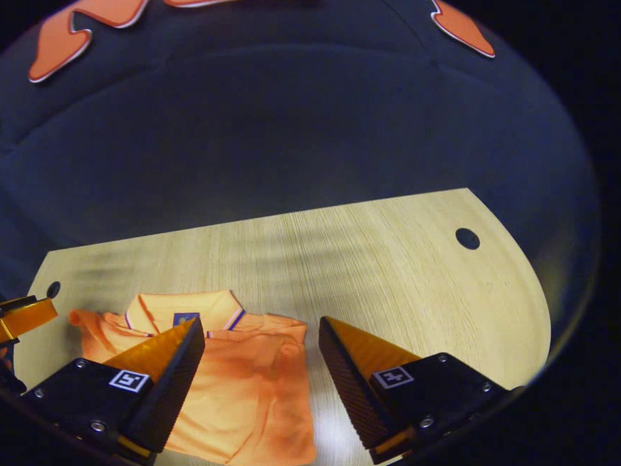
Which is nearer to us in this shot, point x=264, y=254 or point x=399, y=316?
Point x=399, y=316.
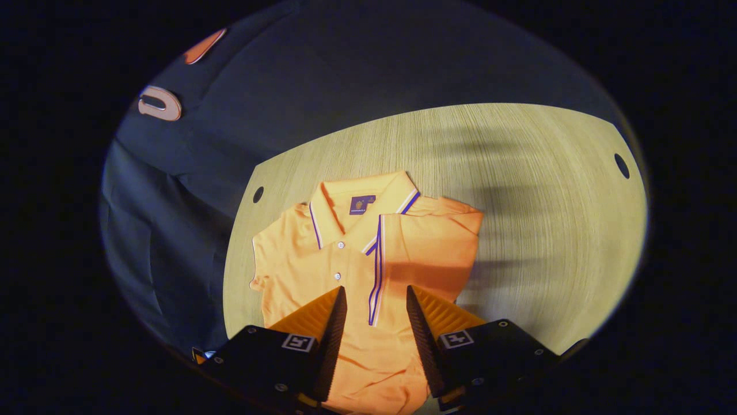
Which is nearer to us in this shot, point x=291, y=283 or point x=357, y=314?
Point x=357, y=314.
